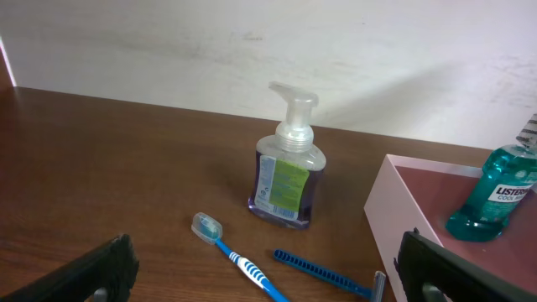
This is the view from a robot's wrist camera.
Measured against the claw, the bottle @ <289, 158> lies right.
The distance separating the blue-and-white toothbrush from the fingertips is 22.2 centimetres.
Measured along the approach axis, the fingertips are short of the bottle @ <289, 158> by 18.8 centimetres.
